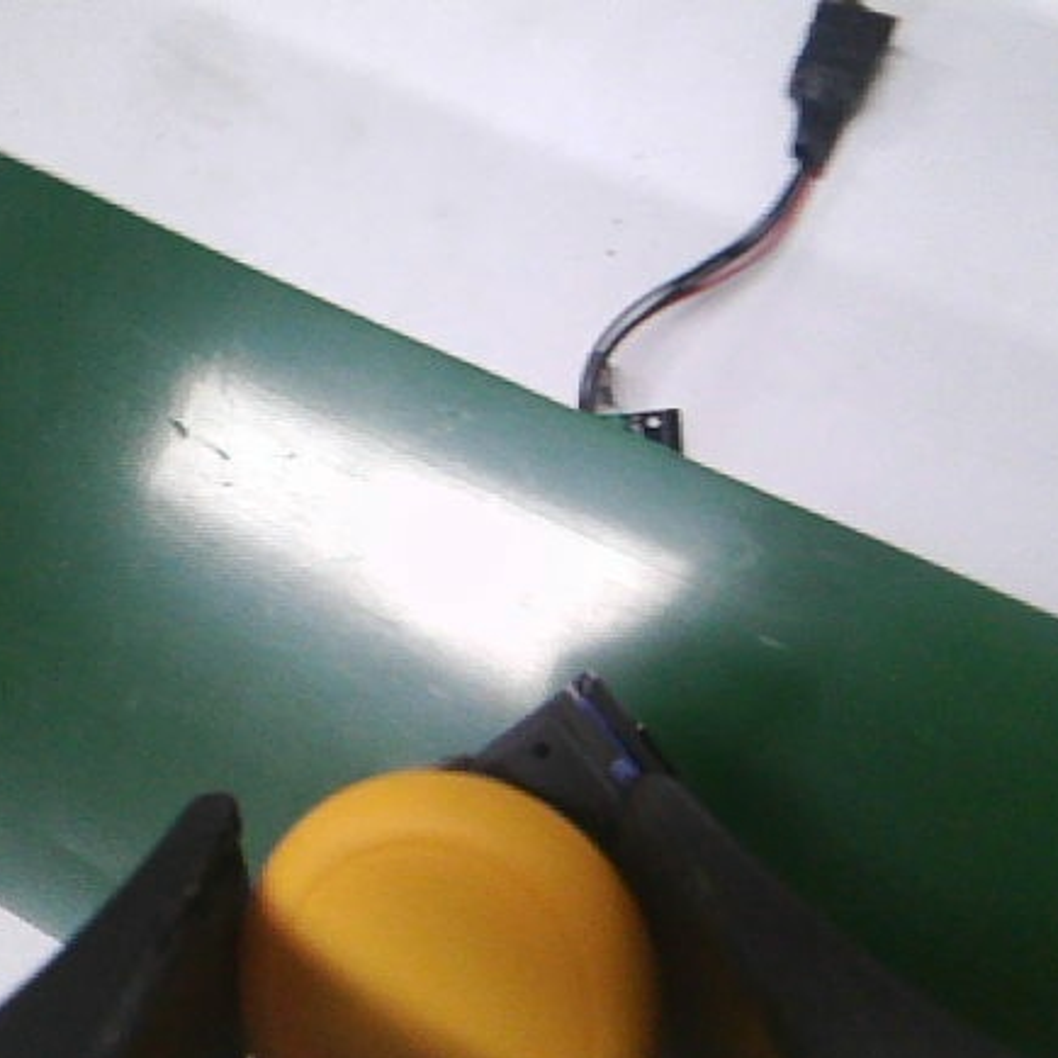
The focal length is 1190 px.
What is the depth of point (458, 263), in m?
0.33
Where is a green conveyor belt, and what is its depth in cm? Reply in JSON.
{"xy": [57, 524], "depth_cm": 26.3}
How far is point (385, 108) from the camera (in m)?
0.34
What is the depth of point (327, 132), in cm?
33.8
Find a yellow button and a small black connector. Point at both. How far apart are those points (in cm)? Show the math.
Yellow button: at (446, 959), depth ≈ 9.6 cm
Small black connector: at (847, 37), depth ≈ 30.3 cm
Gap across the image ≈ 19.3 cm
Depth gap = 30.3 − 9.6 = 20.7 cm
Total distance = √(gap across the image² + depth gap²) = √(19.3² + 20.7²) = 28.3 cm
